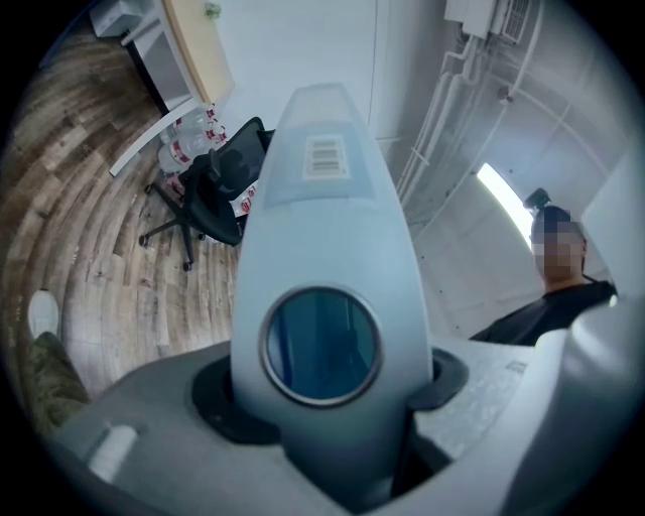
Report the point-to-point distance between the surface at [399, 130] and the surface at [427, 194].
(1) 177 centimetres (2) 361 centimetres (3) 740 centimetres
(1) 177 centimetres
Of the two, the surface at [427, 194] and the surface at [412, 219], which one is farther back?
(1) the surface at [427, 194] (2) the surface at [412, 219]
(2) the surface at [412, 219]
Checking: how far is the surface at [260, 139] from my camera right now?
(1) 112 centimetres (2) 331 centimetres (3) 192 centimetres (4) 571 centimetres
(1) 112 centimetres
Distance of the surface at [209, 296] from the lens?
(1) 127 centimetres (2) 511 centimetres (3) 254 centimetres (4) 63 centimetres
(1) 127 centimetres
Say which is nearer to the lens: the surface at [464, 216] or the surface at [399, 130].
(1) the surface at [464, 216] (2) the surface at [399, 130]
(2) the surface at [399, 130]
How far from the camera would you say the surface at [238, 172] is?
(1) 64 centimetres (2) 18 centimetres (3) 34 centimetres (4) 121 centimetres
(4) 121 centimetres
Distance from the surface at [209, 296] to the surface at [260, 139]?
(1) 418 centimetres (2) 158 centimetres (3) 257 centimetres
(2) 158 centimetres
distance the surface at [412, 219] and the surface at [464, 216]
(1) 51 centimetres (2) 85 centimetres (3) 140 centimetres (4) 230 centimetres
(3) 140 centimetres
